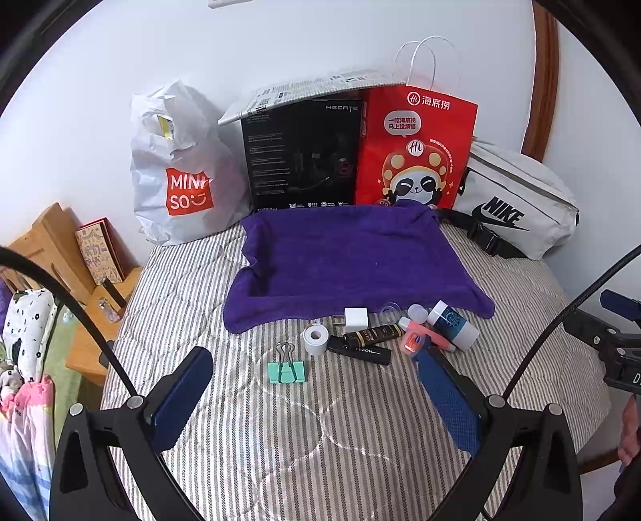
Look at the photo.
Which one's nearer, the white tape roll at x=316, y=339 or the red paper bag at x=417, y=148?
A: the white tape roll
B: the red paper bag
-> A
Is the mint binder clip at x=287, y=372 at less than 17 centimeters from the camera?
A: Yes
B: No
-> B
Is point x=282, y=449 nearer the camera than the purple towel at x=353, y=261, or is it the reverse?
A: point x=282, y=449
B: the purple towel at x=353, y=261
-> A
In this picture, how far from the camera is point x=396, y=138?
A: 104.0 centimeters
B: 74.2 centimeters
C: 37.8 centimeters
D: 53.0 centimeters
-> C
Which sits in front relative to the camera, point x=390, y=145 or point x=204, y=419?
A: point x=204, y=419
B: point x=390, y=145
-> A
